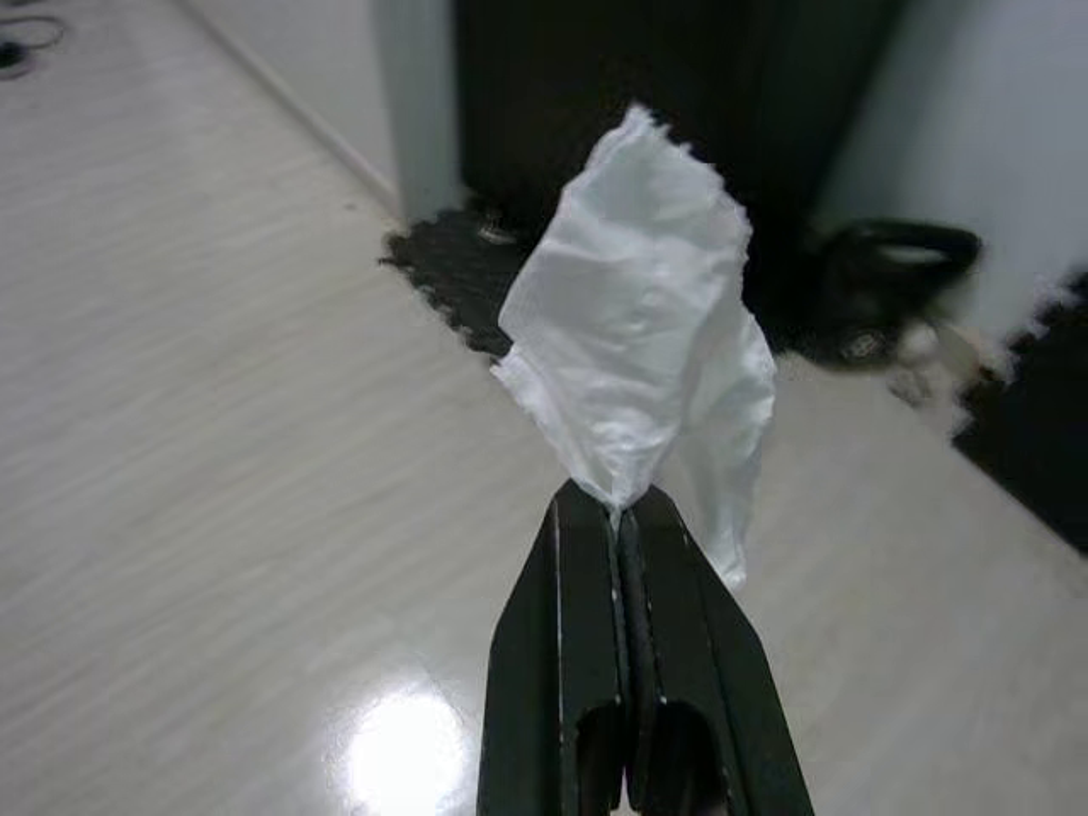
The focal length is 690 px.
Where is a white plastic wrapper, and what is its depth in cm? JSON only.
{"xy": [640, 364], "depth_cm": 10.4}
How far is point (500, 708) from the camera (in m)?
0.069
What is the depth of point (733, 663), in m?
0.071
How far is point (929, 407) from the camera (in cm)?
100.3
